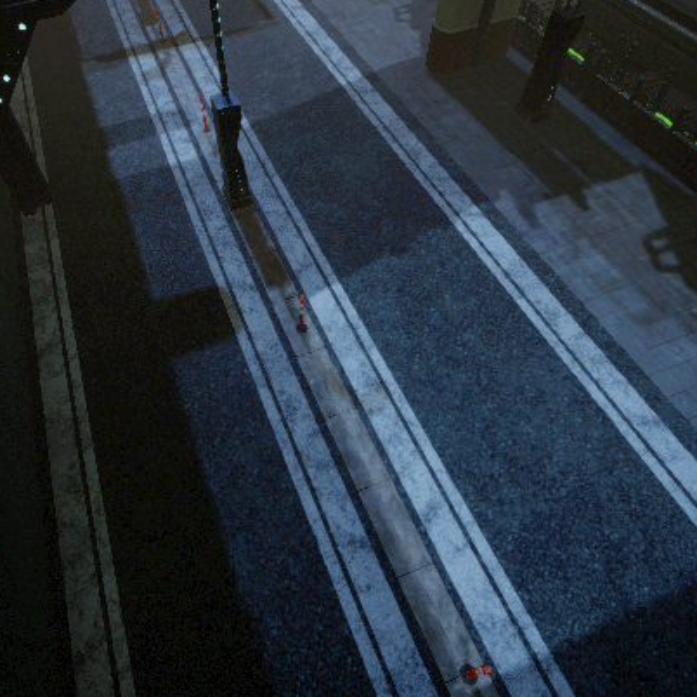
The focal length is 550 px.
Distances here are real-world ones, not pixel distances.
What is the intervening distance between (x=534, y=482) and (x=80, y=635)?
674cm

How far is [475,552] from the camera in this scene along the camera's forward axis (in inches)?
329

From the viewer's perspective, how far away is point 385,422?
30.5 ft

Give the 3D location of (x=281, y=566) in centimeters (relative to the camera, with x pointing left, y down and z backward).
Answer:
(98, 300, -803)

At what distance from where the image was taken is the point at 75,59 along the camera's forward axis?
1456cm

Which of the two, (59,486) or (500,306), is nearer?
(59,486)

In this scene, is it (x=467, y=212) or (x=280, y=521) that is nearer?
(x=280, y=521)

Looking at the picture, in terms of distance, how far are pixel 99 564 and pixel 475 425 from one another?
238 inches

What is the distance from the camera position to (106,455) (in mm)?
8611

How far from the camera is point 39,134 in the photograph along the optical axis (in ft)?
41.7

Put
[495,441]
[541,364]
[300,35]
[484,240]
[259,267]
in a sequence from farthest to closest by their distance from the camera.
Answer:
[300,35] > [484,240] > [259,267] > [541,364] > [495,441]

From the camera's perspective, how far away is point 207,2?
16.5 meters

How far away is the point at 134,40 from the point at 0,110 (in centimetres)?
751

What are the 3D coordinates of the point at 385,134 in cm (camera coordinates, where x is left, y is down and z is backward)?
(-87, -521, -1324)

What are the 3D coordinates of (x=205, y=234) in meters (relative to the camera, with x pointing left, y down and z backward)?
(3.02, -2.41, -11.21)

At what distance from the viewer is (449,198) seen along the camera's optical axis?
1214cm

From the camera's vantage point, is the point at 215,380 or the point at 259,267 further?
the point at 259,267

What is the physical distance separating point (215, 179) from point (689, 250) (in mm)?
9742

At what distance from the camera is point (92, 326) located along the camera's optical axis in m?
9.84

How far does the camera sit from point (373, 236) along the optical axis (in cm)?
1143

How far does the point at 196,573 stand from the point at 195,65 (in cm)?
1323

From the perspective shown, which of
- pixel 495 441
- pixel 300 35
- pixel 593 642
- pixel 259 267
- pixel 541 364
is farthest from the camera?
pixel 300 35

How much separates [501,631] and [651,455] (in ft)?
11.8
